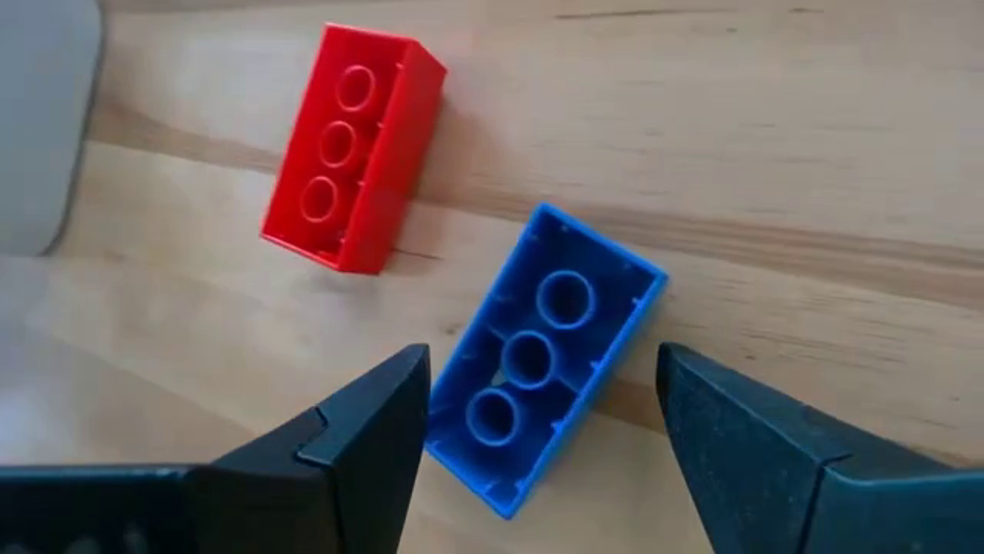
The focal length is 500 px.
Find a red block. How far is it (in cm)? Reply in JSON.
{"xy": [354, 146], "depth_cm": 13.4}
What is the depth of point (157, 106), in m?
0.20
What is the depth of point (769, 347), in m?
0.11
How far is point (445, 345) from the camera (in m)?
0.14
